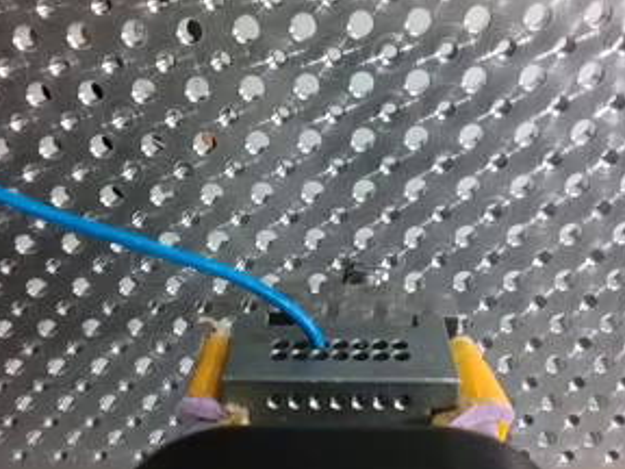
1. Where along the depth axis is the spot at (16,441), counting from the camera, in cm? No need to be exact. Number only.
32
2. depth of the spot at (413,127)
Report lengths in cm. No need to be exact. Number only.
24
3. Q: distance between the spot at (16,441) and the spot at (317,35), in cm? No need to be exact. Number only.
24
4. Between the spot at (81,246) and the spot at (289,174), how far is it, in cm? No need to be exact. Number only.
9
5. how far away is the spot at (79,331) from the camera in this shot
Report lengths in cm. No need to be exact. Number only.
29
6. At what distance from the camera does the spot at (81,246) appear, in cm? No need to be exact. Number only.
27
7. What distance separates the spot at (289,174) from the camera, in cm? No need to be exact. Number only.
25
8. Give me the depth of the spot at (317,35). Report lengths in cm. No need to be exact. Number only.
23
